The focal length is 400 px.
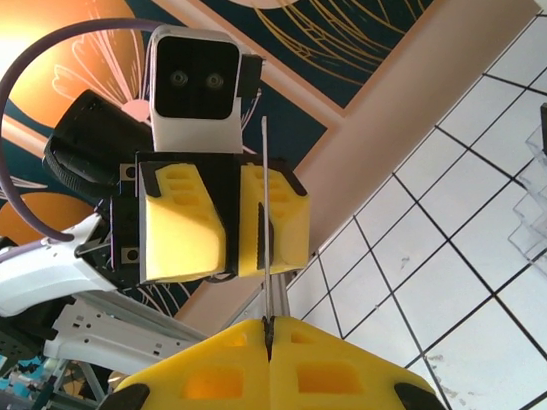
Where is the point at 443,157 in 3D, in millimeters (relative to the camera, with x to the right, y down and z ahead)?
(248, -69, 580)

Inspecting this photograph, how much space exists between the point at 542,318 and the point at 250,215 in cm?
31.6

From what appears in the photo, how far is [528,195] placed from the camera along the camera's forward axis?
428 mm

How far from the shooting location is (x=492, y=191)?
1.552ft

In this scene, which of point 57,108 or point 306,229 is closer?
point 306,229

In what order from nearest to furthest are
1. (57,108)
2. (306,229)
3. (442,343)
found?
(306,229) → (442,343) → (57,108)

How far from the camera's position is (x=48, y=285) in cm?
38.3

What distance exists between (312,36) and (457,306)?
1.489ft

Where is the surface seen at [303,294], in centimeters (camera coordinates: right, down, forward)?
(5.3, 15.9, 71.1)

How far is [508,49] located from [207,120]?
56.1cm

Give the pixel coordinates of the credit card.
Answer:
(265,202)

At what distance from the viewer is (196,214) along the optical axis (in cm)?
14.9

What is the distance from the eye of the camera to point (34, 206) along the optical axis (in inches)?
29.78

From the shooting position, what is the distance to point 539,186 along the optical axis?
42.2 cm

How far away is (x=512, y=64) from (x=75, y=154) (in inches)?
22.85

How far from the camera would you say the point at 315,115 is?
69.8cm

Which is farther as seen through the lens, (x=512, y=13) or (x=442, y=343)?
(x=512, y=13)

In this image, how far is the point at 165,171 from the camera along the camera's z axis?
6.89 inches
